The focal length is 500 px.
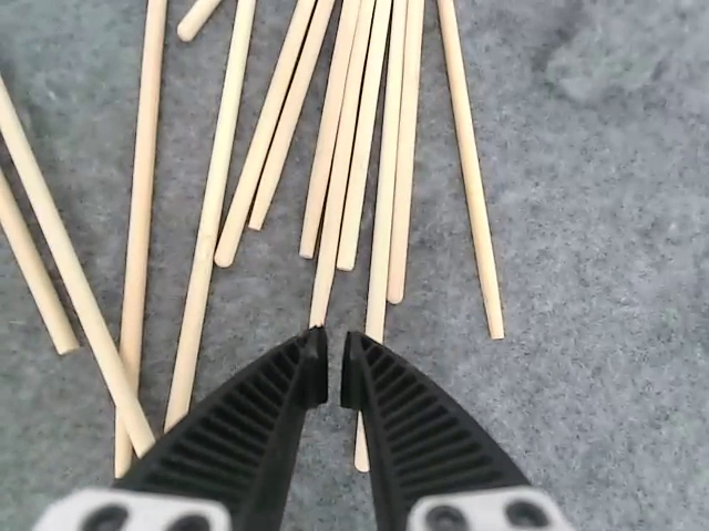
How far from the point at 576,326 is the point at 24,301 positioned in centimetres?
17.6

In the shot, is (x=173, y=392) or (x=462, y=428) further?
(x=173, y=392)

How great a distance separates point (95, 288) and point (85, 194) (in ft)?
0.098

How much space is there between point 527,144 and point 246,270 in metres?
0.110

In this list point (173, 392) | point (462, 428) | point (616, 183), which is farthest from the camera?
point (616, 183)

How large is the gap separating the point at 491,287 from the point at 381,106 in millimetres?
73

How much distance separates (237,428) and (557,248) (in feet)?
0.425

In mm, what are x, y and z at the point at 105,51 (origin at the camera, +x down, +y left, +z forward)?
(-71, 85, 164)

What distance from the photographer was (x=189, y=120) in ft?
0.541

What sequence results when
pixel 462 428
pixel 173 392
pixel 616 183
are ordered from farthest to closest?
pixel 616 183, pixel 173 392, pixel 462 428

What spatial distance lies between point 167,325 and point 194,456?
0.242 ft

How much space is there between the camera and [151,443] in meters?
0.142

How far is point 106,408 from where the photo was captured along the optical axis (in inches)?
5.78

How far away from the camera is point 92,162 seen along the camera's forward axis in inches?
6.21

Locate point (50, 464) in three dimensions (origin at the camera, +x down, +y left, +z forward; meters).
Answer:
(0.056, 0.090, 0.142)

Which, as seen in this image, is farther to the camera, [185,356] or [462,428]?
[185,356]

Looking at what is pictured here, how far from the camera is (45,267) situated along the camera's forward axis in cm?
15.1

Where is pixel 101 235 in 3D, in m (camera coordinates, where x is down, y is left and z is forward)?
(-0.010, 0.081, 0.154)

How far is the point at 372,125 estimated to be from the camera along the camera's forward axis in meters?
0.171

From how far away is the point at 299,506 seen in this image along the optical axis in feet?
0.492

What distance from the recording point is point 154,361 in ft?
0.494

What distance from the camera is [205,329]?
0.507 ft
